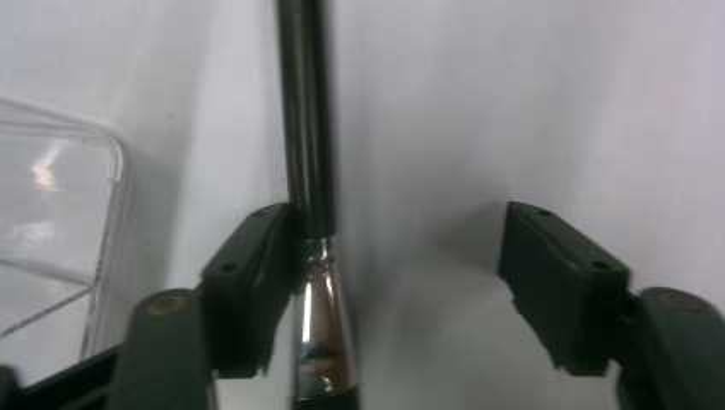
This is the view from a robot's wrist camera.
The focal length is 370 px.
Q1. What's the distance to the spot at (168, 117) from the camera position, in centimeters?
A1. 9.7

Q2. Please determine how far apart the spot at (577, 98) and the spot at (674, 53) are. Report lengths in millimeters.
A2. 27

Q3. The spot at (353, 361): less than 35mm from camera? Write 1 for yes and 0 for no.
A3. 0

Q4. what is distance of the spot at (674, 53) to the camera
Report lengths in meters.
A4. 0.096

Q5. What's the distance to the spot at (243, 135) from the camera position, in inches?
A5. 3.8

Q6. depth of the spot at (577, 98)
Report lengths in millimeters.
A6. 97

